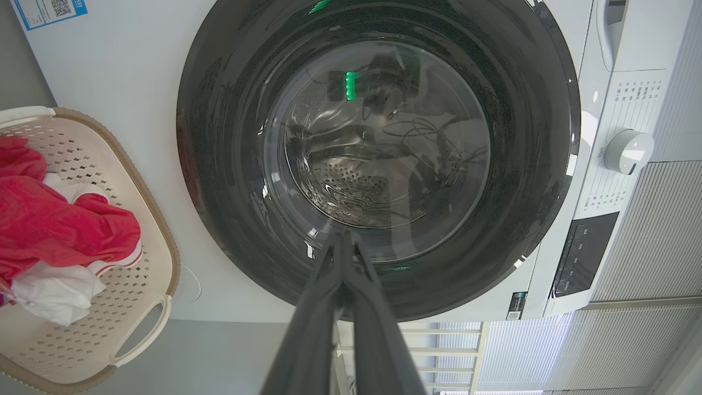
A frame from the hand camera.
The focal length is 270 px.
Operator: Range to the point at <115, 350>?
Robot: Roughly 0.313 meters
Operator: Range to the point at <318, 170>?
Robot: Roughly 0.372 meters
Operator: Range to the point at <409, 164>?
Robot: Roughly 0.350 meters
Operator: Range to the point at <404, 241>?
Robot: Roughly 0.384 meters
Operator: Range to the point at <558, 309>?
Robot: Roughly 0.410 meters
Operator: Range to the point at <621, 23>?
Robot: Roughly 0.246 meters
